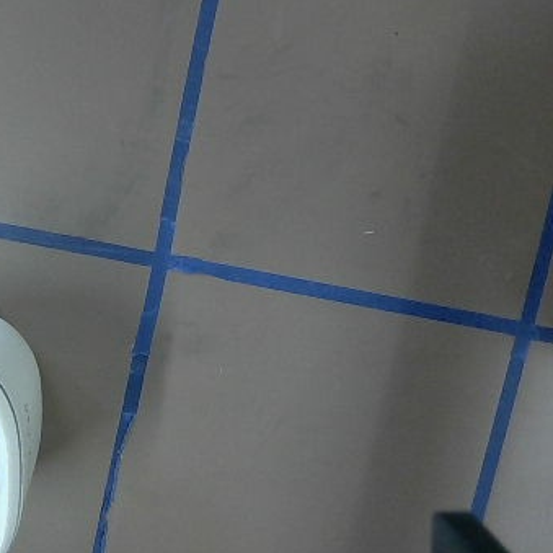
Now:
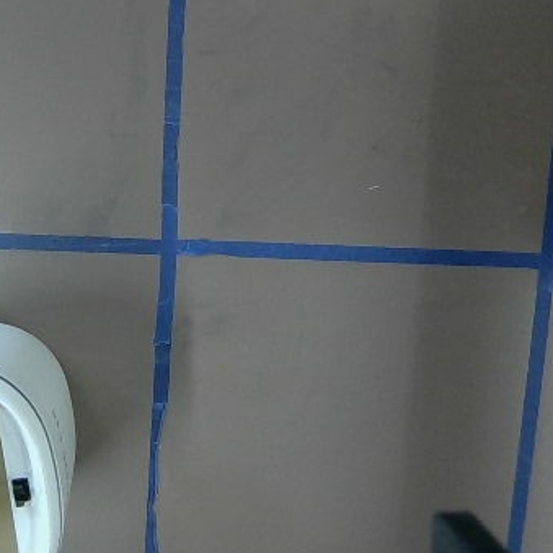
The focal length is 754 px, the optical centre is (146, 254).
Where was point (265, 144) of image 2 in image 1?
[270, 174]
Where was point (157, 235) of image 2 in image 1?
[151, 247]
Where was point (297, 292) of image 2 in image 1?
[279, 324]
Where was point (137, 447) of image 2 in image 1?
[99, 454]
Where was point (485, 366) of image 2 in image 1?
[450, 422]
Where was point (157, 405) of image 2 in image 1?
[125, 414]
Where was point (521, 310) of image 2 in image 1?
[492, 373]
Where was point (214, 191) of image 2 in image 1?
[213, 213]
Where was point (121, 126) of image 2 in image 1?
[132, 135]
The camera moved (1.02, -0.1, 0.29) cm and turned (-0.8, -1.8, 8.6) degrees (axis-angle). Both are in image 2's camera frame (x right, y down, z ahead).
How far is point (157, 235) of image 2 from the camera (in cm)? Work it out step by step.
Match in image 1: (151, 247)
Lens distortion: small
With the camera's turn undone = (151, 247) rotated by (0.8, 1.8, -8.6) degrees = (173, 234)
Shift in x = 173 - 157 = 16 px
Pixels from centre = 173 - 146 = 27 px
Depth = (focal length · move right - pixels from centre · move ahead) / shift = (754 · 1.02 - 27 · 0.29) / 16 = (769.08 - 7.83) / 16 = 761.25 / 16 = 47.6 cm
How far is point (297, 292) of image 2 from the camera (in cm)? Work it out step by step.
Match in image 1: (279, 324)
Lens distortion: small
With the camera's turn undone = (279, 324) rotated by (0.8, 1.8, -8.6) degrees = (312, 291)
Shift in x = 312 - 297 = 15 px
Pixels from centre = 312 - 146 = 166 px
Depth = (focal length · move right - pixels from centre · move ahead) / shift = (754 · 1.02 - 166 · 0.29) / 15 = (769.08 - 48.14) / 15 = 720.94 / 15 = 48.1 cm
